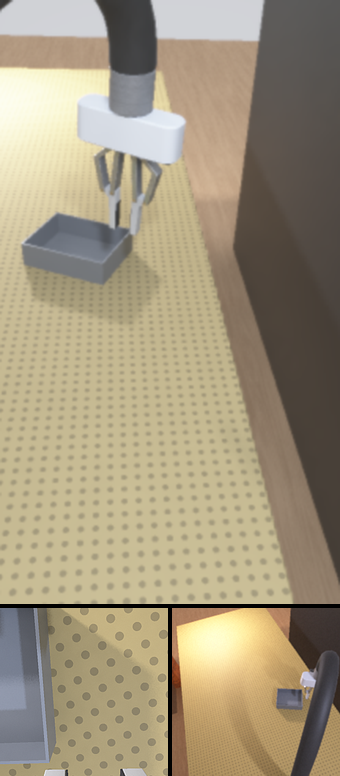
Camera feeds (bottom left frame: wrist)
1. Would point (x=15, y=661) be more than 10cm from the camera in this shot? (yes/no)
Yes.
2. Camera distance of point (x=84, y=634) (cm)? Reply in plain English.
Along the camera's viewing axis, point (x=84, y=634) is 19.9cm out.
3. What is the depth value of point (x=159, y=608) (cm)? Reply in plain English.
Relative to the camera, point (x=159, y=608) sits at a depth of 19.6cm.
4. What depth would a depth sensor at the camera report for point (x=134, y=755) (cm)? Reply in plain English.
Measured from the camera, point (x=134, y=755) is 21.3cm away.
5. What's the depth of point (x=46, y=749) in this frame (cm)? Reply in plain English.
Relative to the camera, point (x=46, y=749) sits at a depth of 17.2cm.
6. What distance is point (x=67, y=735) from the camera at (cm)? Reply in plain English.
The range from the camera to point (x=67, y=735) is 21.2cm.
